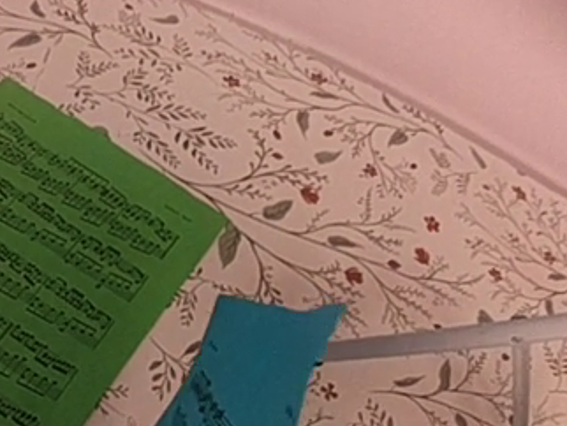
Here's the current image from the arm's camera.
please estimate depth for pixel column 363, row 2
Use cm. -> 57 cm
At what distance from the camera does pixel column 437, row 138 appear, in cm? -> 59 cm
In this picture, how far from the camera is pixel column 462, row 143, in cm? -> 60 cm
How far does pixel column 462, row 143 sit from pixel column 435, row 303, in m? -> 0.21 m
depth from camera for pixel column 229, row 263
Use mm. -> 413 mm
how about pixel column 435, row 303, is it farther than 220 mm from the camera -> Yes
